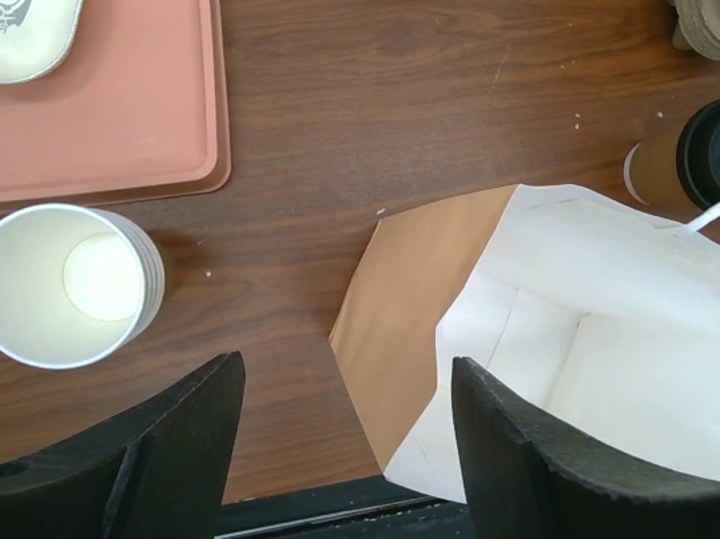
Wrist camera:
Does the spot at pixel column 376, row 216 sit beyond the 8 inches mark from the camera?
(A) No
(B) Yes
Answer: (B)
What is the depth value of the spot at pixel column 372, row 218?
(A) 9 inches
(B) 2 inches
(C) 17 inches
(D) 4 inches
Answer: (C)
From where this photo was taken, how far away is the spot at pixel column 294, row 74?
(A) 37 inches
(B) 17 inches
Answer: (B)
So how far away from us is the spot at pixel column 321, row 278 in this picture?
(A) 17 inches
(B) 68 inches
(C) 34 inches
(D) 9 inches
Answer: (A)
How far from the camera would you say the spot at pixel column 257, row 255 is?
(A) 17 inches
(B) 46 inches
(C) 10 inches
(D) 28 inches
Answer: (A)
Say how far the spot at pixel column 257, row 255 is from the spot at pixel column 376, row 216.
(A) 7 inches
(B) 4 inches
Answer: (B)
Compute the norm of the vector from the spot at pixel column 225, row 62 to the spot at pixel column 372, row 218.
(A) 7 inches
(B) 13 inches
Answer: (A)
The spot at pixel column 225, row 62 is how far from the camera?
(A) 17 inches
(B) 2 inches
(C) 8 inches
(D) 4 inches
Answer: (A)
